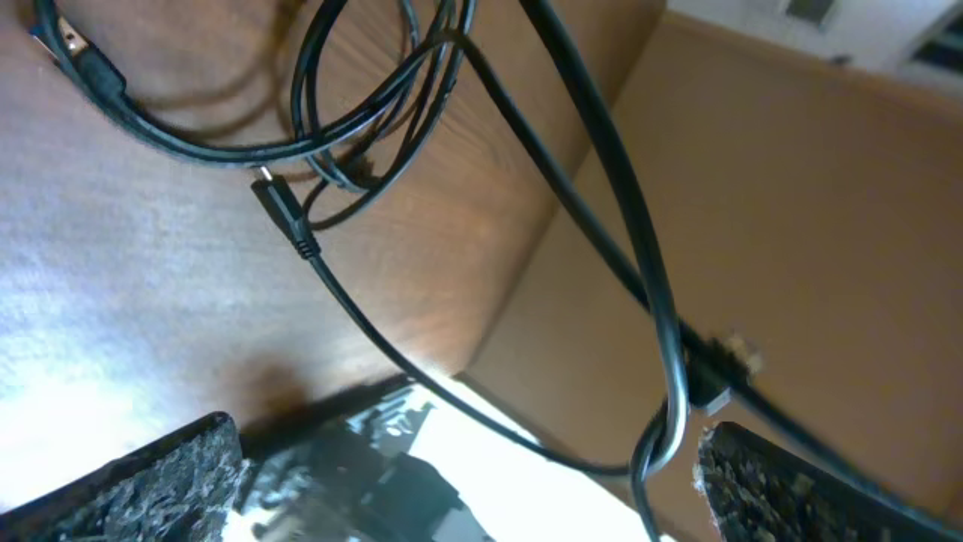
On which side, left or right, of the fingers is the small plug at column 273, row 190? Left
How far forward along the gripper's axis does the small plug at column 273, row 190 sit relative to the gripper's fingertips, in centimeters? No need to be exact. Approx. 21 centimeters
